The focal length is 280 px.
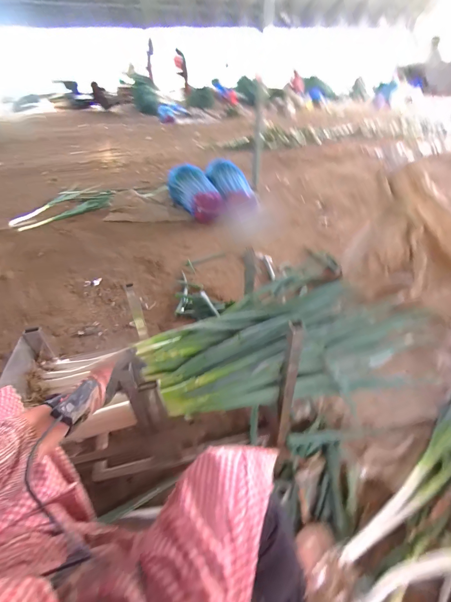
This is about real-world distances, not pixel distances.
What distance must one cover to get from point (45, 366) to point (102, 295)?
0.721 meters

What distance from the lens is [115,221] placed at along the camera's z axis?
2074 mm

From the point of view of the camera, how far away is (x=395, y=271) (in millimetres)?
1090

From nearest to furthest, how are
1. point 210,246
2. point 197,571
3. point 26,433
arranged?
point 197,571 → point 26,433 → point 210,246

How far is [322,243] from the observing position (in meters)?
2.134

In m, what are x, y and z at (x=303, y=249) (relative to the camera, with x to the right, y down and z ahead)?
(0.600, -0.395, 2.174)

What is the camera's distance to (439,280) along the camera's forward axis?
1105mm

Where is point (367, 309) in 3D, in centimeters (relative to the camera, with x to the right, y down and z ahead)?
(35.1, 2.2, 70.1)

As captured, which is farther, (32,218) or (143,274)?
(32,218)

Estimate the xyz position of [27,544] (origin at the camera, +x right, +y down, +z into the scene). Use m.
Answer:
(-0.263, 0.323, 0.377)

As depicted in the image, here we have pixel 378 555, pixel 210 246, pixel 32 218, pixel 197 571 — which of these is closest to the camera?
pixel 197 571

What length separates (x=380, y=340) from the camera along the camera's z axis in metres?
0.704

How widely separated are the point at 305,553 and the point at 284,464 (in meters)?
0.203

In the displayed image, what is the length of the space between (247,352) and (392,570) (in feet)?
1.746

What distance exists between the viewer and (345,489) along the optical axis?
0.715 m

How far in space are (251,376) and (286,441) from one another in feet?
0.956

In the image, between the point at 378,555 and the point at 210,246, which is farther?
the point at 210,246

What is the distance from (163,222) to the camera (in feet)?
6.678

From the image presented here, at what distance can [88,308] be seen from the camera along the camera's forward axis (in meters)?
1.361

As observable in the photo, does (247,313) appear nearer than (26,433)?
No

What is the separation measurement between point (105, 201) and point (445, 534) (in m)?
2.557

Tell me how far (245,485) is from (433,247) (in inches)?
48.01

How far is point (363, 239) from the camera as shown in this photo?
125.6 cm
